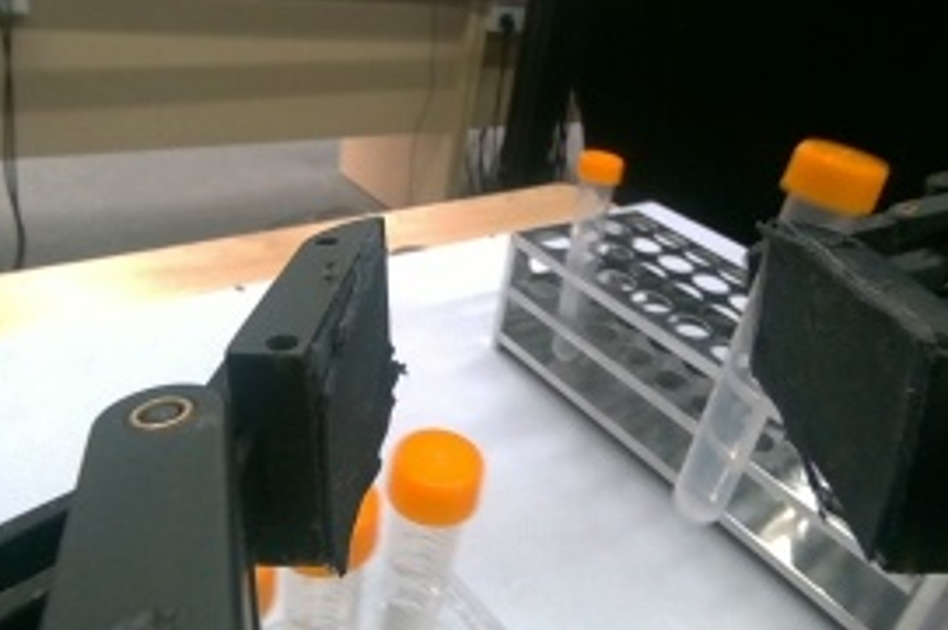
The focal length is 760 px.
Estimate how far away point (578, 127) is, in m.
1.628
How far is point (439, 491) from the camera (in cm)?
16.2
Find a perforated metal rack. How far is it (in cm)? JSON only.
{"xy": [641, 414], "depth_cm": 36.3}
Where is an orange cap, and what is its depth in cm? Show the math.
Pixel: (834, 173)
Opposite edges: (793, 159), (881, 194)
Size in pixels = sqrt((881 - 793)^2 + (194 - 159)^2) = 95 px
Real size: about 2.1 cm
Depth = focal length * real size / size in pixels = 760 * 2.1 / 95 = 16.8 cm
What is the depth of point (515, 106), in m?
1.621
